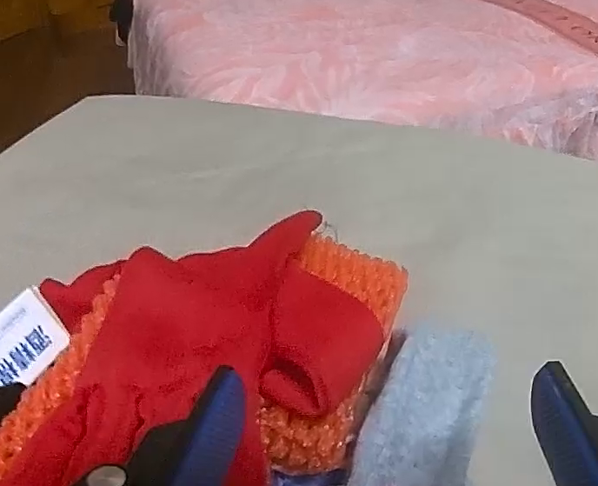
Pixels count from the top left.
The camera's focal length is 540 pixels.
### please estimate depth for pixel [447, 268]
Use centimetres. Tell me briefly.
Pixel [447, 268] appears at a camera distance of 28.0 centimetres.

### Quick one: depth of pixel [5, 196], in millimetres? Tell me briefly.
Relative to the camera, pixel [5, 196] sits at a depth of 389 millimetres.

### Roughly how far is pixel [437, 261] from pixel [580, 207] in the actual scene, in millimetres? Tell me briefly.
Pixel [580, 207] lies at a distance from pixel [437, 261] of about 115 millimetres.

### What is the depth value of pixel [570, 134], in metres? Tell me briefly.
In camera coordinates, pixel [570, 134] has a depth of 0.676 metres.

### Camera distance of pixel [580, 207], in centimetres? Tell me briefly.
Pixel [580, 207] has a depth from the camera of 31.3 centimetres.

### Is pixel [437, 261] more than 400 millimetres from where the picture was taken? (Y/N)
N

